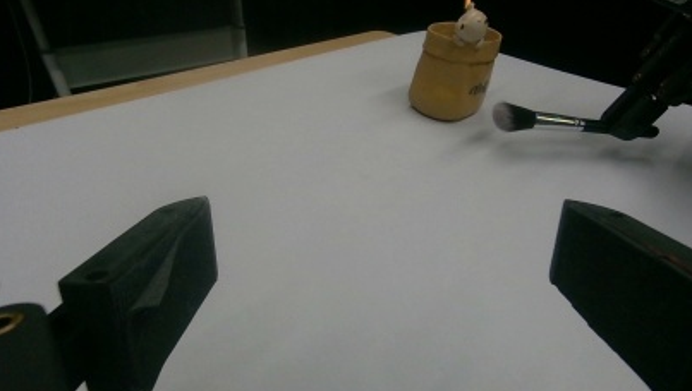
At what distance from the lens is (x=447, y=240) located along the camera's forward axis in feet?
0.794

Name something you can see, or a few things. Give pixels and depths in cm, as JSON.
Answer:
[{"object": "cup", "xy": [454, 71], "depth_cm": 34.6}, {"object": "brush", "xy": [533, 120], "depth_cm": 31.8}]

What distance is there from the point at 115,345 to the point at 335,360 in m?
0.129

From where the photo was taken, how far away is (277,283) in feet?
0.675

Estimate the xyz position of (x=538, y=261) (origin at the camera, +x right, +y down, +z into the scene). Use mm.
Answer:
(121, 42, 233)

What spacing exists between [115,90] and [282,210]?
0.321 meters

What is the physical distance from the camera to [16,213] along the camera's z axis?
234 millimetres

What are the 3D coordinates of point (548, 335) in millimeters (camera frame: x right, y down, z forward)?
(105, 73, 191)

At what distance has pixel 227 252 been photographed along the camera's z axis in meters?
0.221

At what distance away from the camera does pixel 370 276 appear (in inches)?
8.44

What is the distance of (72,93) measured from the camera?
141.5cm

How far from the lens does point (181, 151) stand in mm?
304

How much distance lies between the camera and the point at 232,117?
35.7cm

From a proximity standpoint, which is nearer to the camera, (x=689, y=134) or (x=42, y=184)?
(x=42, y=184)

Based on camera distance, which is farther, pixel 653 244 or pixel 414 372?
pixel 414 372

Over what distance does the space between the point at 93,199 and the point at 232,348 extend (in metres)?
0.156

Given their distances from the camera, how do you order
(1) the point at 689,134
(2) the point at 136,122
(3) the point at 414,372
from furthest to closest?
(1) the point at 689,134 → (2) the point at 136,122 → (3) the point at 414,372

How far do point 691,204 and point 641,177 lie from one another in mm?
40
